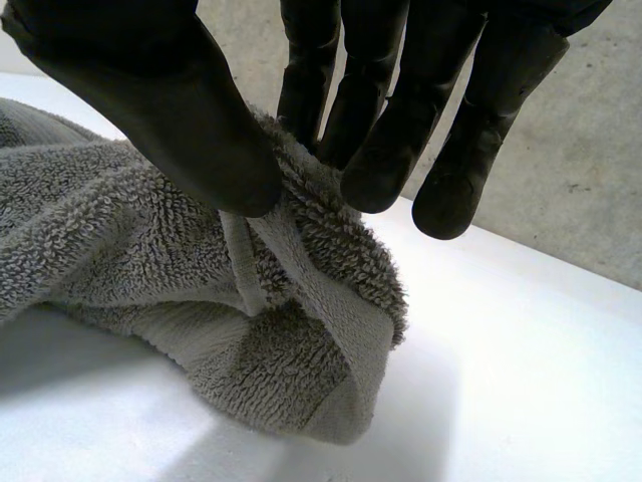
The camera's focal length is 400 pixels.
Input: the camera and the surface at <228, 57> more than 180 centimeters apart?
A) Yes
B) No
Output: B
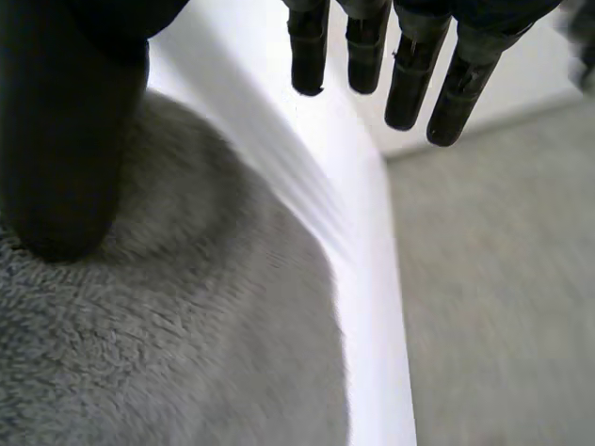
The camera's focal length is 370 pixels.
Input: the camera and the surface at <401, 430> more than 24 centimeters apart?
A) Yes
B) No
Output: A
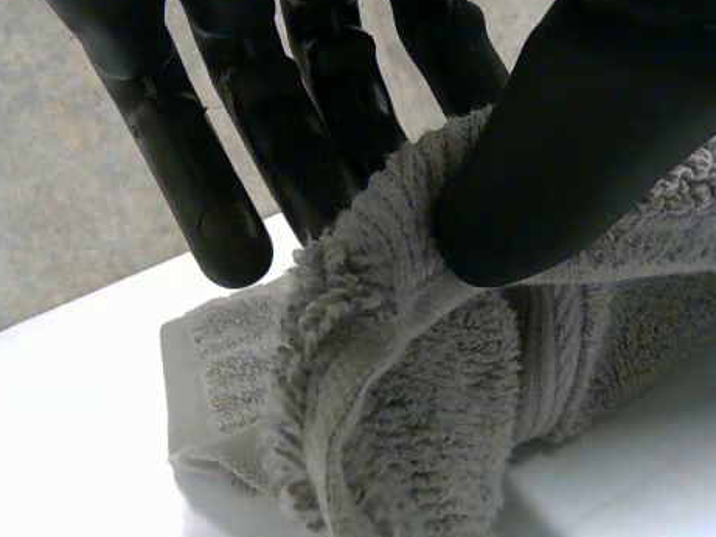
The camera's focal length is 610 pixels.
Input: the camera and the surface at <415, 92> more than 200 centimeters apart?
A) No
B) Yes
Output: A
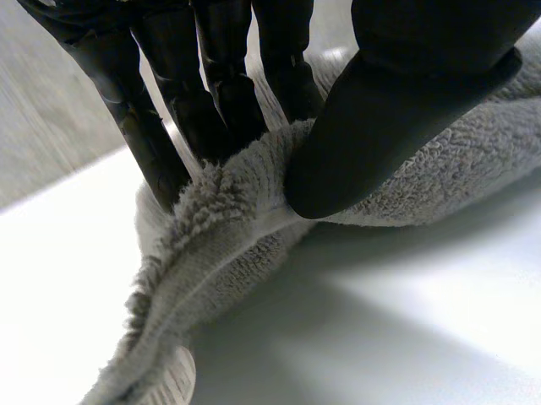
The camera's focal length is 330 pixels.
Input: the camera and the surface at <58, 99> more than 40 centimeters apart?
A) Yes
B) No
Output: A
